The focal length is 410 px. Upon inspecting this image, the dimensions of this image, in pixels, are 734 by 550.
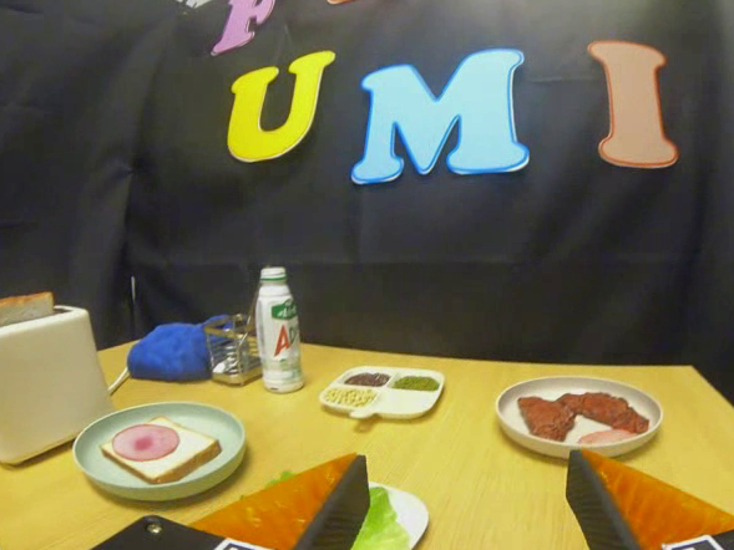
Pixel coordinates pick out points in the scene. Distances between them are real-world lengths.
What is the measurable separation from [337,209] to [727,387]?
750 millimetres

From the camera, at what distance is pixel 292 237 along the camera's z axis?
0.763 metres

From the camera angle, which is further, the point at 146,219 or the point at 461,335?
the point at 146,219

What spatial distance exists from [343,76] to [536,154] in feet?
1.376

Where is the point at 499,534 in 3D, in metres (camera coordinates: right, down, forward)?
(0.079, 0.209, 0.220)

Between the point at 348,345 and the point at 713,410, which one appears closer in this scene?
the point at 713,410

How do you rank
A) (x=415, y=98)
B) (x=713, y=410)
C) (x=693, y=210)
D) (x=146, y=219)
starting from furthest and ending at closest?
(x=146, y=219) → (x=415, y=98) → (x=693, y=210) → (x=713, y=410)

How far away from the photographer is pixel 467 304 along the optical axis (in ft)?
2.072

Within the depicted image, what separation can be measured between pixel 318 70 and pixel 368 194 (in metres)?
0.352

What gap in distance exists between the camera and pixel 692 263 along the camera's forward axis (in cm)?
47.9

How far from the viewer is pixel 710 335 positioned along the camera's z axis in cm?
45.6

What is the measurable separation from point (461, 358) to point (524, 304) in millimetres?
145

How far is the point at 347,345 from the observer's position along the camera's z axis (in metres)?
0.724

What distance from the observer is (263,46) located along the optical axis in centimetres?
81.6

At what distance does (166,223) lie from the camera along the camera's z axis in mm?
941

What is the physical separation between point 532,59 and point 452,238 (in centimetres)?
39.0

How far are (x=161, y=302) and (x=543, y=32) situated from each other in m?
1.065

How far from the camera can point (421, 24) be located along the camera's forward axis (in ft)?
2.124

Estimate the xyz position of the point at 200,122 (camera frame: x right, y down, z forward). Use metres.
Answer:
(-0.437, -0.425, 0.890)

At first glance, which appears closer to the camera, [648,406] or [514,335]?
[648,406]

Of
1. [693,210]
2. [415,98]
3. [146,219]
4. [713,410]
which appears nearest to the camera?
[713,410]

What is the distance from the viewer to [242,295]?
0.828 meters

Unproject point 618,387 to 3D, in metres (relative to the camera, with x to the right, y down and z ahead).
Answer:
(0.280, 0.149, 0.383)
